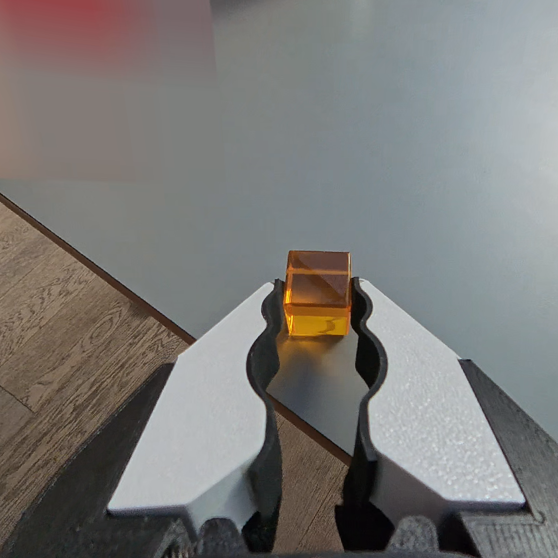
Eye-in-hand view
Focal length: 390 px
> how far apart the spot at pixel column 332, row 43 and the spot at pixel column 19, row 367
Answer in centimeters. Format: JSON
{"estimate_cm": 106.7}
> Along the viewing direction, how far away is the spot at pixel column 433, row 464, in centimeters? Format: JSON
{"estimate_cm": 6.3}
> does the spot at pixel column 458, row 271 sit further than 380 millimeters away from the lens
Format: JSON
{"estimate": false}
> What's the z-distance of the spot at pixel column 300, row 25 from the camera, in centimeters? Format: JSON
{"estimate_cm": 27.8}
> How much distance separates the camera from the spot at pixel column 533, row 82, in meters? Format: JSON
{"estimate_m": 0.223}
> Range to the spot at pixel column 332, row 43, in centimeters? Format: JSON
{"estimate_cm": 26.3}
